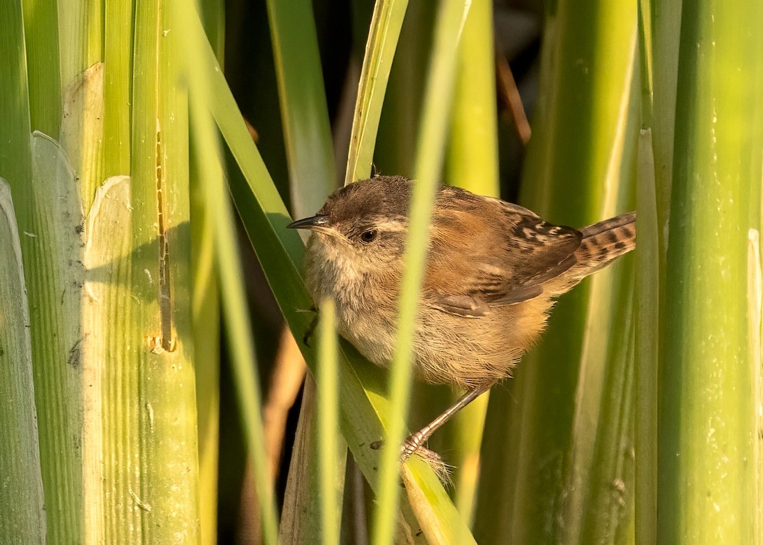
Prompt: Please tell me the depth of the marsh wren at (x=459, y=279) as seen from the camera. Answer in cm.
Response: 33.7 centimetres

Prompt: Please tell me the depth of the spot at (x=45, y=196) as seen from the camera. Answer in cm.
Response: 24.8 centimetres

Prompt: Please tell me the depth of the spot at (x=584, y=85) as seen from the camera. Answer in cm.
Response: 32.1 centimetres

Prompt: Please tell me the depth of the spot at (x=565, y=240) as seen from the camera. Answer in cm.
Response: 34.6 centimetres

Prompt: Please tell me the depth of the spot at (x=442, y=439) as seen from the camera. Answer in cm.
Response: 34.0 centimetres

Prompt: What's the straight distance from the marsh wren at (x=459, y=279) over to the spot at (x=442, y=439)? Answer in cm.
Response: 5.0 centimetres

